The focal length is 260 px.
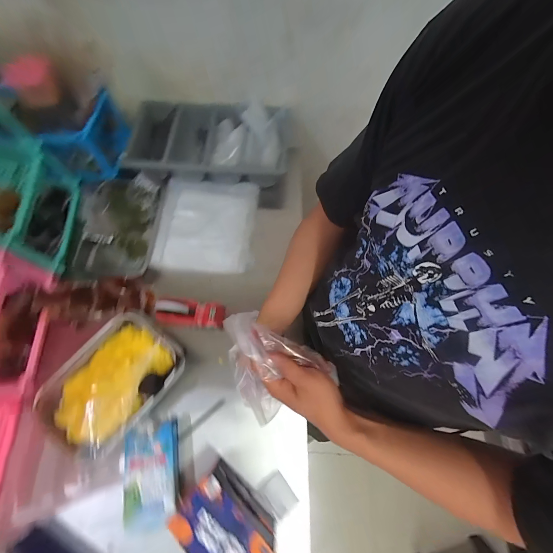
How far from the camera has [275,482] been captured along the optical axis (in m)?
0.587

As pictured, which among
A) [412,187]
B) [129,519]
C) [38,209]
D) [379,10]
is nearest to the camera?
[412,187]

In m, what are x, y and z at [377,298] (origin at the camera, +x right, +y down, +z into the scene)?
(0.116, 0.025, 0.296)

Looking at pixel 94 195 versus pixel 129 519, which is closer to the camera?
pixel 129 519

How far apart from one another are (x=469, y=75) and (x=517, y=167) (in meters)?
0.109

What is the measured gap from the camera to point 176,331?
0.710 meters

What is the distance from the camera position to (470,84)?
0.900ft

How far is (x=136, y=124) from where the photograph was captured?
0.806 meters

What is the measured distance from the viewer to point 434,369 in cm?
23.5

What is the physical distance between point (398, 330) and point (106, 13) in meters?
0.955

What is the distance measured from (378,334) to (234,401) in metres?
0.580

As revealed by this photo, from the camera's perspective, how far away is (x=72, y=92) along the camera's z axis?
77.5 cm

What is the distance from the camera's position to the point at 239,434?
724mm

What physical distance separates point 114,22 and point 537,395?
104.6 cm

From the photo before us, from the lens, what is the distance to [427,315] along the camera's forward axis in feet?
0.764

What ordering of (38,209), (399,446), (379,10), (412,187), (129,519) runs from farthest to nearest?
(38,209) → (379,10) → (129,519) → (399,446) → (412,187)

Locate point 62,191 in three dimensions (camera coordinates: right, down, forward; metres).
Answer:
(-0.648, -0.257, 0.784)

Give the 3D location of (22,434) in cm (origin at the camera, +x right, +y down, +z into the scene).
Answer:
(-66.6, 41.3, 67.8)

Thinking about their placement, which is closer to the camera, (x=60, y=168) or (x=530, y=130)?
(x=530, y=130)

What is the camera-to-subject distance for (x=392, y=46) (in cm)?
77.8

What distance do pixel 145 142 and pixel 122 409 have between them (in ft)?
2.675

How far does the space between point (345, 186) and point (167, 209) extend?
1.915ft

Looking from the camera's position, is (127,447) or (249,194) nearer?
(127,447)
